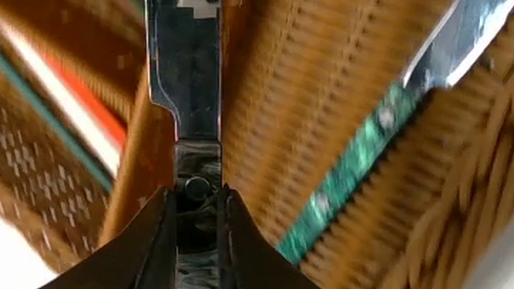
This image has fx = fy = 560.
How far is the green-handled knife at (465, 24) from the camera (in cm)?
19.8
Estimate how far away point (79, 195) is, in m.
0.315
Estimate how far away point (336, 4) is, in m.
0.221
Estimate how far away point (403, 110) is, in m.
0.204
